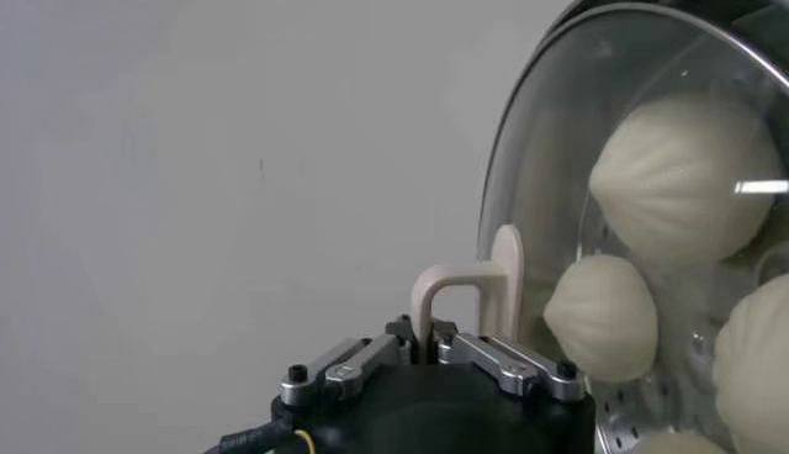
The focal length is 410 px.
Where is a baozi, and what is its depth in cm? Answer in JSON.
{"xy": [600, 316], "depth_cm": 24.1}
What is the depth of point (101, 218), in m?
0.525
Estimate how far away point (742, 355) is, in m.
0.133
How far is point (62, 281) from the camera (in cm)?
52.8
